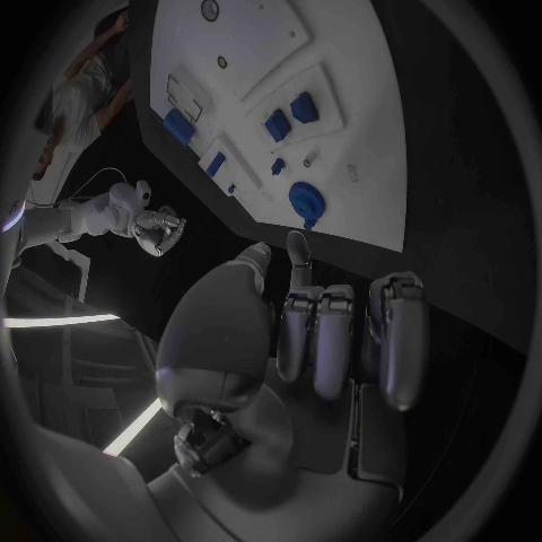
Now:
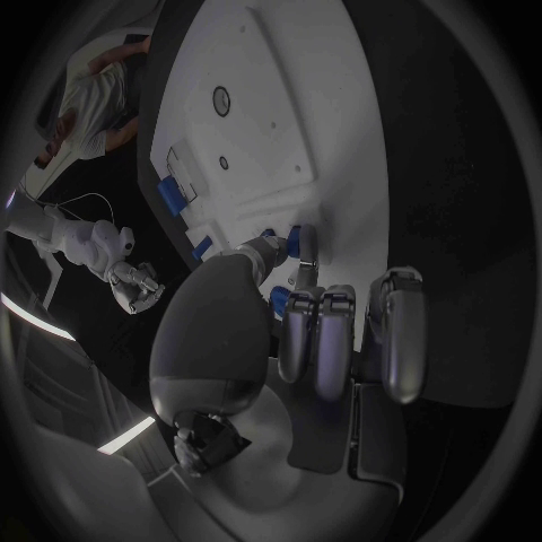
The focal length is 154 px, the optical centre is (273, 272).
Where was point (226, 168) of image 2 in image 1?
[225, 66]
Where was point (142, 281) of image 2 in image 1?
[164, 220]
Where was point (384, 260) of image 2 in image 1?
[400, 113]
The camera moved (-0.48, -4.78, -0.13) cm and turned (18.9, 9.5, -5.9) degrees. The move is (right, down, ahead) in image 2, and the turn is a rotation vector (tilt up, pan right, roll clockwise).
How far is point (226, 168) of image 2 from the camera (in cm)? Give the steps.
Same point in image 1: (225, 66)
Lens distortion: too large to triangulate
Depth: about 14.0 cm
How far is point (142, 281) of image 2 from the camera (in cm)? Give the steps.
Same point in image 1: (164, 220)
Lens distortion: too large to triangulate
Depth: about 25.4 cm
